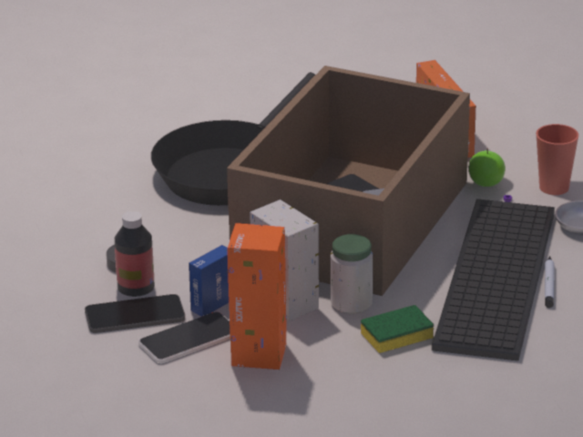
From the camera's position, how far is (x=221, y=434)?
2.951m

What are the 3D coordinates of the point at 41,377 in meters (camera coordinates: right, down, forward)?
(-0.365, 0.232, 3.076)

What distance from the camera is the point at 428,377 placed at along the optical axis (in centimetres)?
306.4

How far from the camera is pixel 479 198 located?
350.3 centimetres

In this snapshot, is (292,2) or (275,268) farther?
(292,2)

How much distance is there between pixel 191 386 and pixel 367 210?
0.387 metres

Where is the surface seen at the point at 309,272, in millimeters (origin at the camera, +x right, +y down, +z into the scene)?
(27, 82, 3176)

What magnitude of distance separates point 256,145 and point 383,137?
0.320 meters

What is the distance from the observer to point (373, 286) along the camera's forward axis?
324.7 cm

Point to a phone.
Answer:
[187, 338]

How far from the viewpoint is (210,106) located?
3.791 meters

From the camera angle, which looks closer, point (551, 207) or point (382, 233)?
point (382, 233)

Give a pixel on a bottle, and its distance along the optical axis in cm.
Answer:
(134, 257), 322.1 cm

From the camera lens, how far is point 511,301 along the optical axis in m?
3.201

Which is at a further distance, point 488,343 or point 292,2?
point 292,2

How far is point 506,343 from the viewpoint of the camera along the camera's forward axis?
10.188 feet

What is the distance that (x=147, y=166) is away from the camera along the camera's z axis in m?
3.608

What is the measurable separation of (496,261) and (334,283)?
0.916 ft

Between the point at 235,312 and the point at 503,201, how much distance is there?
623 mm
